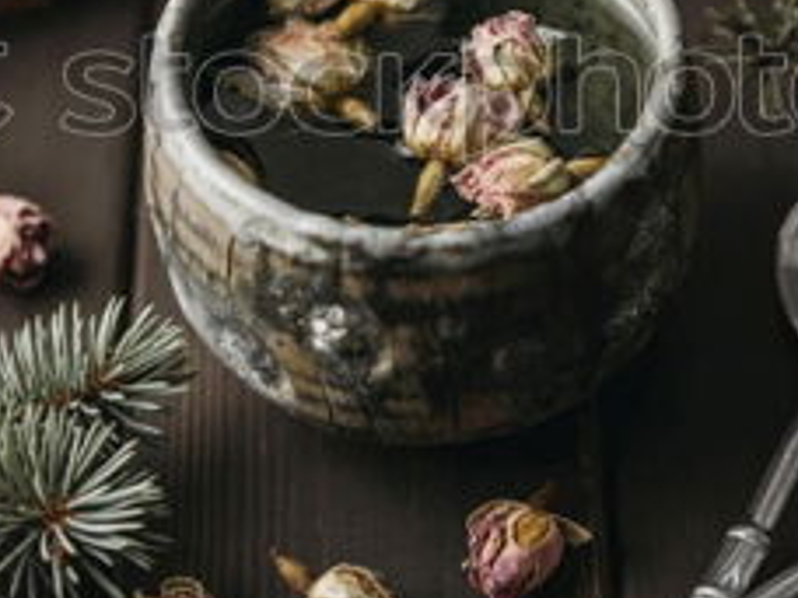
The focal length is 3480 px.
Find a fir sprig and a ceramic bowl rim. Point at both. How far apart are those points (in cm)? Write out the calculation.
Fir sprig: at (85, 368), depth ≈ 66.3 cm
Ceramic bowl rim: at (386, 232), depth ≈ 61.2 cm
Gap in the image plane ≈ 6.5 cm
Depth gap = 66.3 - 61.2 = 5.1 cm
Straight-line distance = √(gap in the image plane² + depth gap²) = √(6.5² + 5.1²) = 8.3 cm
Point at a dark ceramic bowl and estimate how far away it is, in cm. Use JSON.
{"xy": [428, 285], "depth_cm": 61.4}
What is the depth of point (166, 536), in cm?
65.8
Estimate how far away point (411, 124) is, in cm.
65.2
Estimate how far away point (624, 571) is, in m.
0.655
